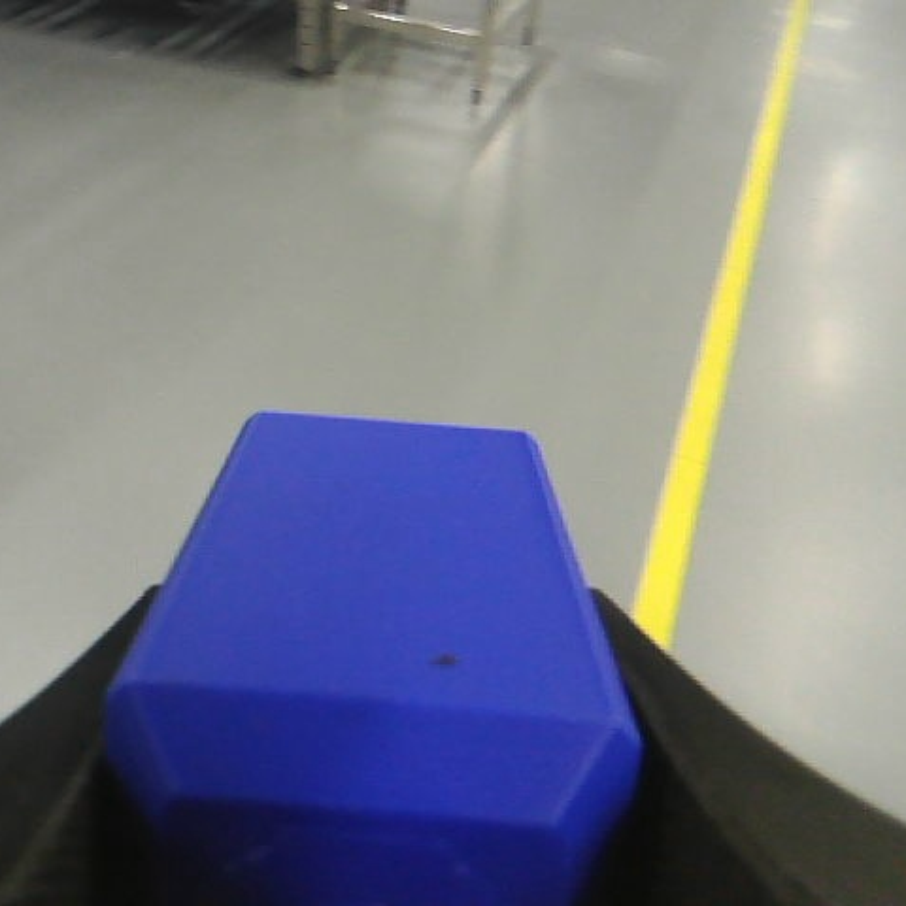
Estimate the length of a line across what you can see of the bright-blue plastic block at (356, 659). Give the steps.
Real size ≈ 4.8 cm
Endpoints: (127, 659), (612, 659)
Size in pixels = 612 - 127 = 485 px
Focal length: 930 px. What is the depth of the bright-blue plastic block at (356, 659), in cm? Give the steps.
Distance from the camera = focal length * real size / size in pixels = 930 * 4.8 / 485 = 9.2 cm
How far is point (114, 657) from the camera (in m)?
0.10
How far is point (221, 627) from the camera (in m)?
0.10
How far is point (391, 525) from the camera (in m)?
0.12
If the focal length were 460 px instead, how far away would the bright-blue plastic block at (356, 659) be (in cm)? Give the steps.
Distance from the camera = focal length * real size / size in pixels = 460 * 4.8 / 485 = 4.6 cm
